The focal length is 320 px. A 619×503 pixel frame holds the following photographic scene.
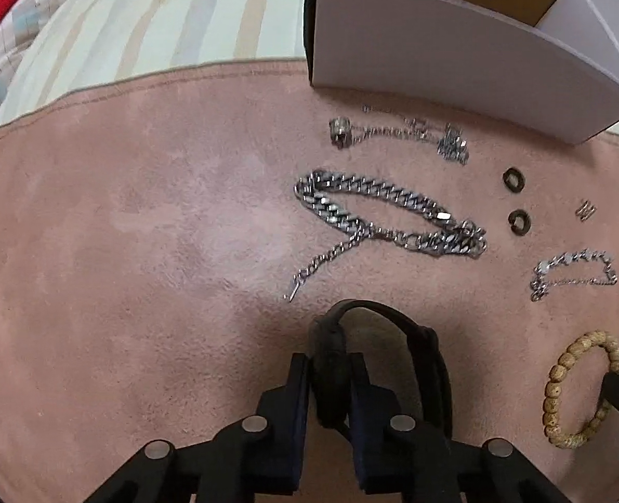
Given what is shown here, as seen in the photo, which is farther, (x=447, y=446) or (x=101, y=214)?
(x=101, y=214)

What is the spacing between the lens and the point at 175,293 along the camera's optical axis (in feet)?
0.43

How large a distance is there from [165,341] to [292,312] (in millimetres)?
60

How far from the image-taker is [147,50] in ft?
0.51

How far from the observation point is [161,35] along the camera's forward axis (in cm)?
15.8

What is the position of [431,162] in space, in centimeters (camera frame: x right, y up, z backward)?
(5.9, 4.4, -14.3)

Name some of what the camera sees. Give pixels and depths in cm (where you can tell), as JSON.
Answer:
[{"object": "black wristband", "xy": [419, 342], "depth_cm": 11.7}, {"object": "pink cloth", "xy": [141, 264], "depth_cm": 13.4}, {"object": "open white box", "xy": [453, 56], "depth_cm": 10.9}, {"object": "striped cloth", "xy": [157, 20]}, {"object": "thick silver chain", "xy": [385, 217]}, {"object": "small silver clasp", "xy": [585, 210], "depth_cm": 14.2}]

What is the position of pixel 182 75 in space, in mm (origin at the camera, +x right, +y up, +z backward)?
(-73, 101, -151)

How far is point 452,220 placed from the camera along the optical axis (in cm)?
13.6

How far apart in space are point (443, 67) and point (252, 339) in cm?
14.8

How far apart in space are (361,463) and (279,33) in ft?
0.67

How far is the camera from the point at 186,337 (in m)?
0.13

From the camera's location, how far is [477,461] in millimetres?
60

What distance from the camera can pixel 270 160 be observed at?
14.2 cm

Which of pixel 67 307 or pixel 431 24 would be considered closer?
pixel 431 24

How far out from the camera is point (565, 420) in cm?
12.3

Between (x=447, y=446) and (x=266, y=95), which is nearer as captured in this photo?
(x=447, y=446)

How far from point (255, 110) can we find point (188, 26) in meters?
0.10
